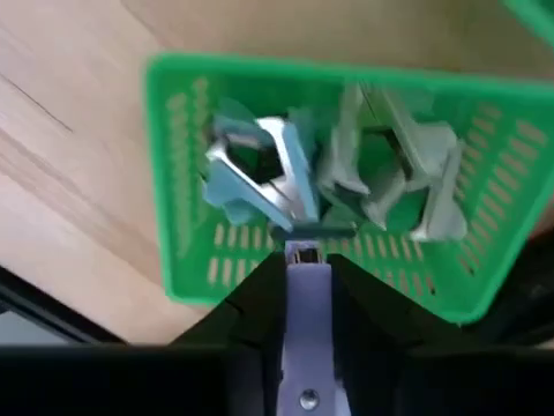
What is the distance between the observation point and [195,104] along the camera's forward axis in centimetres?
15.2

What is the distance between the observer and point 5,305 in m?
0.25

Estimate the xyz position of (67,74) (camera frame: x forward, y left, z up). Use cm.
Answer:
(17.0, 9.6, 6.1)

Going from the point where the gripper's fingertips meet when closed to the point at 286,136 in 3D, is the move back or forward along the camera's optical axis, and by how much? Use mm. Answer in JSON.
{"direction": "forward", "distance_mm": 24}

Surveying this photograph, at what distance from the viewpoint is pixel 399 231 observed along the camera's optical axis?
0.21 meters

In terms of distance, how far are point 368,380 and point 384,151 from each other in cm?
13.5

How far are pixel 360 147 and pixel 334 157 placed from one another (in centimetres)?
3.1

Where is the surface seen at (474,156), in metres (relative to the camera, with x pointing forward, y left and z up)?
(0.173, -0.092, 0.024)

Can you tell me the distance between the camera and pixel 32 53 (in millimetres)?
165

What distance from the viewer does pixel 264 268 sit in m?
0.09

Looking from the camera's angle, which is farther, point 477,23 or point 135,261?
point 135,261

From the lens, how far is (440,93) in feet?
0.56

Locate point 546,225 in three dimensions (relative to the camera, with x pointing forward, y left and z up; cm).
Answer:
(21.6, -15.7, -1.0)

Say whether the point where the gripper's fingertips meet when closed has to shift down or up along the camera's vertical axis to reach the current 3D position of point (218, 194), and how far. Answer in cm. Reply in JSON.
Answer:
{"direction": "up", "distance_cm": 2.5}

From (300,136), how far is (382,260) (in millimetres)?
88

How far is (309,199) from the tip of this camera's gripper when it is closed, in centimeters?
5.4

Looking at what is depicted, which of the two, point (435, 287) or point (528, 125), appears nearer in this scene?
point (528, 125)

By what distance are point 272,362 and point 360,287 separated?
2.5 centimetres

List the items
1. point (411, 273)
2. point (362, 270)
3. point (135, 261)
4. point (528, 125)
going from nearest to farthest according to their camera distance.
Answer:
point (362, 270), point (528, 125), point (411, 273), point (135, 261)

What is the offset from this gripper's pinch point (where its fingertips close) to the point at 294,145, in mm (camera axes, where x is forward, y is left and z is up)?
(27, 3, 42)

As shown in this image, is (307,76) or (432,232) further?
(432,232)

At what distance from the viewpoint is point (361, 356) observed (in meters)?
0.08

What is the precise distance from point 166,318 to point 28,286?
9.4cm

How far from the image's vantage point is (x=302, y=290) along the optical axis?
0.09 meters

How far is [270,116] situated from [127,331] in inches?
7.53

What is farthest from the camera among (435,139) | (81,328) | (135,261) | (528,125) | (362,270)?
(81,328)

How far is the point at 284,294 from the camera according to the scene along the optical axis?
3.41 inches
